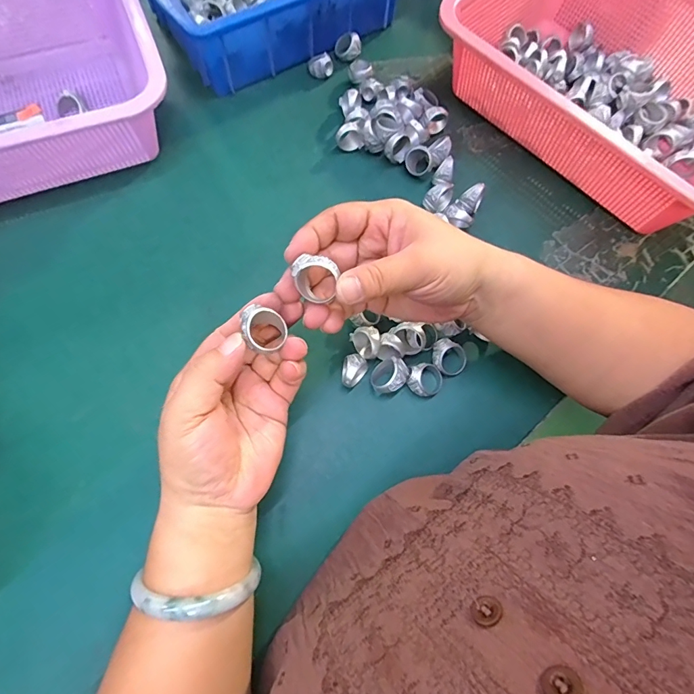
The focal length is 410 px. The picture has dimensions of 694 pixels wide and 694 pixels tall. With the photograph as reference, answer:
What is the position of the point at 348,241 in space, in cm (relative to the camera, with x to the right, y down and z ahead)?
(0.1, -6.6, 25.8)

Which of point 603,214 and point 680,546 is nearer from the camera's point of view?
point 680,546

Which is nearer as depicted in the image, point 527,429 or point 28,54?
point 527,429

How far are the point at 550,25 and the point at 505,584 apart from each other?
0.554m

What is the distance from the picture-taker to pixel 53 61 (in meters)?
0.410

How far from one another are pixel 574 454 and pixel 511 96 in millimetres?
307

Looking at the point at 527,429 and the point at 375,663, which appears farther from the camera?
the point at 527,429

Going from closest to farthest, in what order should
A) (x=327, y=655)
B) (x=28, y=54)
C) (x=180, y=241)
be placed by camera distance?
(x=327, y=655) < (x=180, y=241) < (x=28, y=54)

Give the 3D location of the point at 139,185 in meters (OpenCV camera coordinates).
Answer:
(-0.194, -0.150, 0.384)

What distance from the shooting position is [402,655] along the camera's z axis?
0.170 meters

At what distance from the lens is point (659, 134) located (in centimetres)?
40.0

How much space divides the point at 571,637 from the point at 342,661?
0.094 meters

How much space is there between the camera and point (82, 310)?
1.126ft

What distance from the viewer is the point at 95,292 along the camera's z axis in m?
0.349

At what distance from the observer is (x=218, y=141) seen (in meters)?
0.407

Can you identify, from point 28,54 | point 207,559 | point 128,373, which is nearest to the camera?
point 207,559

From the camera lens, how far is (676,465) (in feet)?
0.622

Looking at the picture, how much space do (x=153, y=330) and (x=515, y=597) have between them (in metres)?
0.308

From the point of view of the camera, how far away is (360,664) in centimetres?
17.4

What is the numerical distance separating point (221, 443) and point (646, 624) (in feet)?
0.636

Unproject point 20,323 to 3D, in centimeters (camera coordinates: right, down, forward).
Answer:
(-26.8, -1.9, 33.9)

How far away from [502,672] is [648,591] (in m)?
0.063

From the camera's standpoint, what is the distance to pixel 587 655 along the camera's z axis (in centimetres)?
14.7
